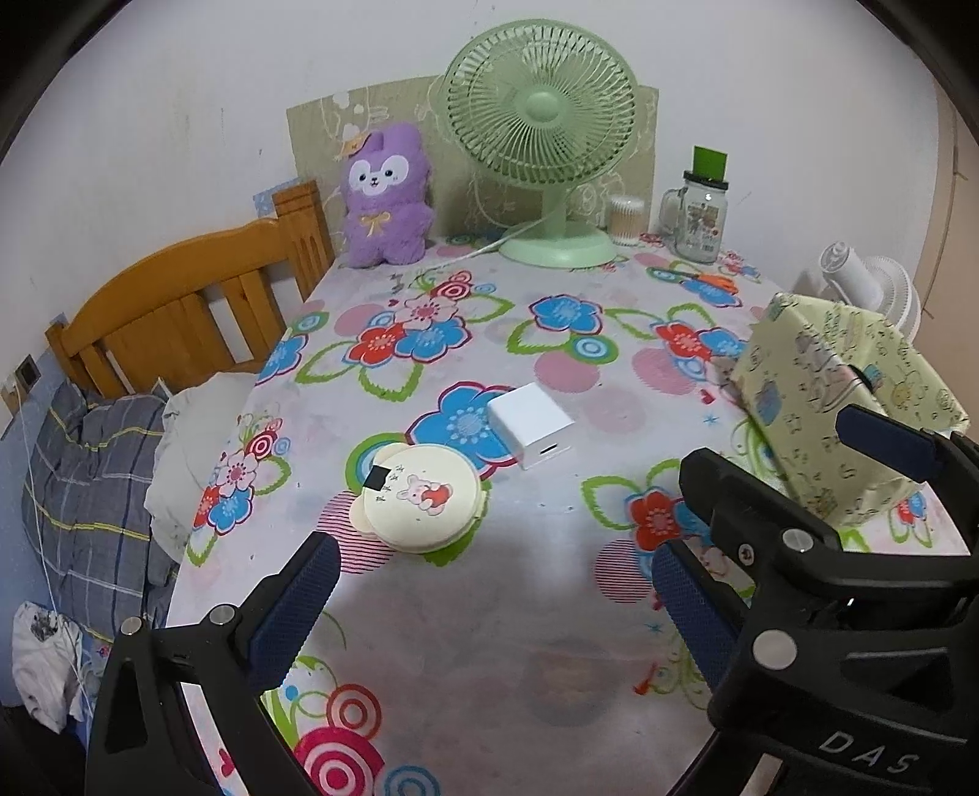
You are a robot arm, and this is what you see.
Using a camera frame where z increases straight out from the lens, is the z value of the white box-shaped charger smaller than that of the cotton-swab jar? yes
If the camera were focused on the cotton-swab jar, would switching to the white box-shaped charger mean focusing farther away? no
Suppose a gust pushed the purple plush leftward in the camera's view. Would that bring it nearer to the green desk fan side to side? no
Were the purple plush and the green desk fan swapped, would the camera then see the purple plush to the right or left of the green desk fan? right
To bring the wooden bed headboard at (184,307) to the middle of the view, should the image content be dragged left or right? right
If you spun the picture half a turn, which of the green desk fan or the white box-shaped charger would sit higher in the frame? the white box-shaped charger
